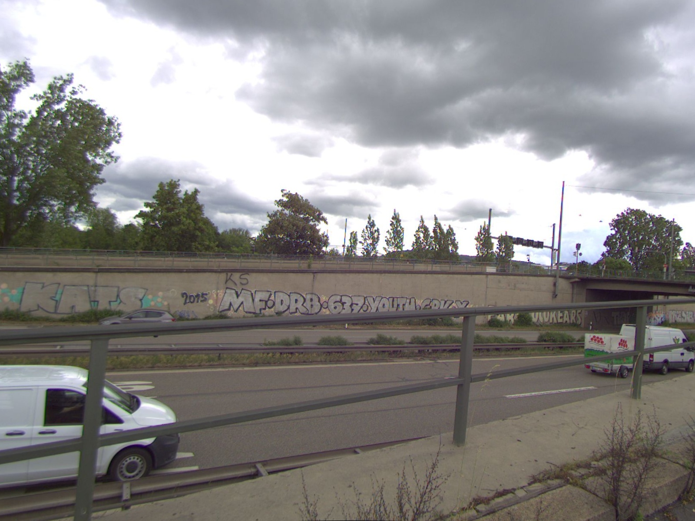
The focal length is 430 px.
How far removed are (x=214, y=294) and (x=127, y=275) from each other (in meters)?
6.06

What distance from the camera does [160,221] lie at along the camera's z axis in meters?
40.2

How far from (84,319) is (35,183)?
1617cm

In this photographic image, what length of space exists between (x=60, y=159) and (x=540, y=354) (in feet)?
135

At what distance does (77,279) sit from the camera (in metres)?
28.5

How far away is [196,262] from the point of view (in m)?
38.5

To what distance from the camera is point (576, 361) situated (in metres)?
22.3

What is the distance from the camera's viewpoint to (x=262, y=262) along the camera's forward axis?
1633 inches

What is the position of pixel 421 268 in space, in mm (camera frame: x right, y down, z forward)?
(7545, 740, 43354)

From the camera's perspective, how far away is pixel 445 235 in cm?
6152

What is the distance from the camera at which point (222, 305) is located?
3319 centimetres

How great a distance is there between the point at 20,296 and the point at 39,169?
58.5ft

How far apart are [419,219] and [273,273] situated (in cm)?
2942

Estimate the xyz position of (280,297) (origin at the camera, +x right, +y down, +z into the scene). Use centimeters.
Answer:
(-554, 291, 3557)

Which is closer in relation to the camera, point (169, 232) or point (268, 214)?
point (169, 232)

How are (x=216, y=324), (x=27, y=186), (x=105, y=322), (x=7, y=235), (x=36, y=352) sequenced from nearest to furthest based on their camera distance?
1. (x=36, y=352)
2. (x=105, y=322)
3. (x=216, y=324)
4. (x=27, y=186)
5. (x=7, y=235)

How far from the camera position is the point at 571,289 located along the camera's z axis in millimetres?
57622

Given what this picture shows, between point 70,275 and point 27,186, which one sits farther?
point 27,186

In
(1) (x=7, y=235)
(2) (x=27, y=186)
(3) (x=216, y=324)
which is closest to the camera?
(3) (x=216, y=324)

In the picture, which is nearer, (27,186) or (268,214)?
(27,186)

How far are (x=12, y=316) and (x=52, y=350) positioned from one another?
14.6m

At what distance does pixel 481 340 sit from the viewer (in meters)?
26.9

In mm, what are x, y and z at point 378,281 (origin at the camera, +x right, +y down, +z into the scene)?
(3001, 1912, 40756)
